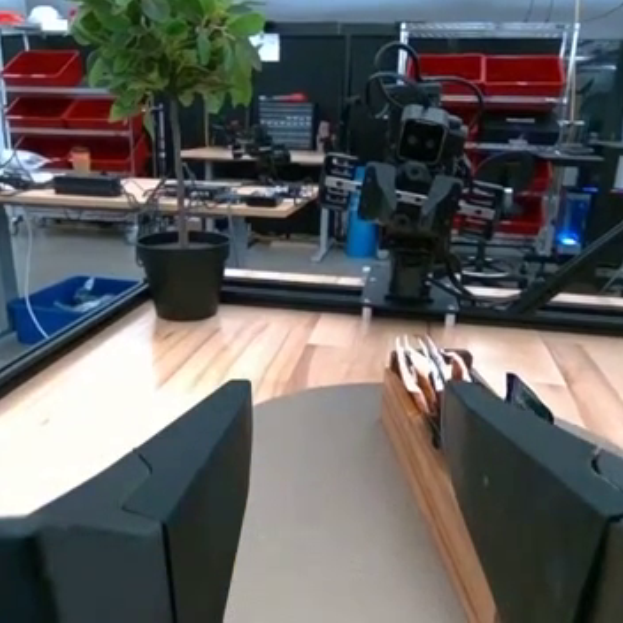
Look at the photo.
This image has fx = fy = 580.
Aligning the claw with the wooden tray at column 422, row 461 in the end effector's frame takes 2.8 inches right and 6.7 inches down.
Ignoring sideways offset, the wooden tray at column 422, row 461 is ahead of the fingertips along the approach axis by 9.0 inches.
